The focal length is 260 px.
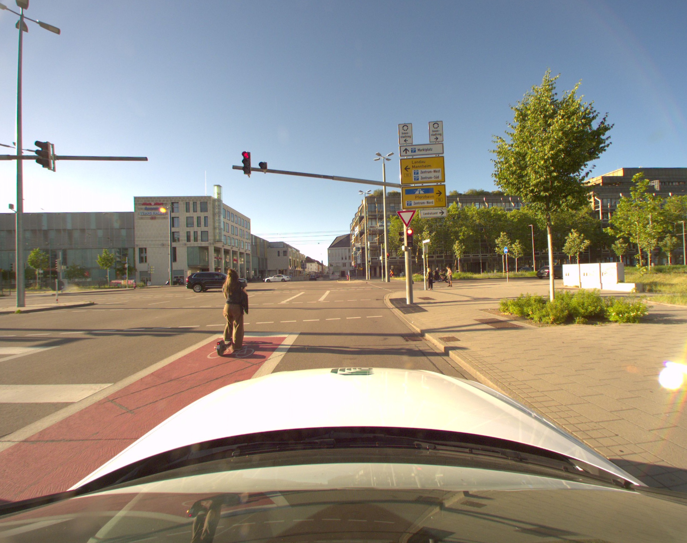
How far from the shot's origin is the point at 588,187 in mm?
6960

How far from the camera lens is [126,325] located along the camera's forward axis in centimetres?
769

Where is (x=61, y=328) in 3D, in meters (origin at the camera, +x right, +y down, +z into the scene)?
(-8.18, 1.64, 7.32)

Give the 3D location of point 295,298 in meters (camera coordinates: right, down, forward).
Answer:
(-3.08, 1.64, 15.10)

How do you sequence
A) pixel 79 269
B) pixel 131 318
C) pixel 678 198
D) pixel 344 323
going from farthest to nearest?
pixel 678 198 → pixel 79 269 → pixel 131 318 → pixel 344 323

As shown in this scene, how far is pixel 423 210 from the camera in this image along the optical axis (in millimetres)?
11111

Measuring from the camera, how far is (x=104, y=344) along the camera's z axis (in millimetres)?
5587

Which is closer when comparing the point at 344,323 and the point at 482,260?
the point at 344,323

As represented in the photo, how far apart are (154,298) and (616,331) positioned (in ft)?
73.3

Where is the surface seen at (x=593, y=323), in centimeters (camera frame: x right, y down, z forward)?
(556, 119, 583)

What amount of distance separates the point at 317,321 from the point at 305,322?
1.32ft

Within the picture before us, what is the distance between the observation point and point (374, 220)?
67.3 metres

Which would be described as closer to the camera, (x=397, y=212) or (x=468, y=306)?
(x=468, y=306)

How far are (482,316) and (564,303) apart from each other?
1981mm

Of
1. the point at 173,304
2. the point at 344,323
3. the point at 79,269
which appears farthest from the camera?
the point at 79,269

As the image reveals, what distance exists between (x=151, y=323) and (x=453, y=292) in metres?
14.2

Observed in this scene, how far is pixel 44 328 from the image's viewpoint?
7374 millimetres

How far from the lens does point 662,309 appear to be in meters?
7.03

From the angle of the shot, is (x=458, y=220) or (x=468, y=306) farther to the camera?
(x=458, y=220)

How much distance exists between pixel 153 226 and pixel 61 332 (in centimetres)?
6710

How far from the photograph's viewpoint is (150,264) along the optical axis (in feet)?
198

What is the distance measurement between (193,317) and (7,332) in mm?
4313

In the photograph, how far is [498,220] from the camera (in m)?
58.3
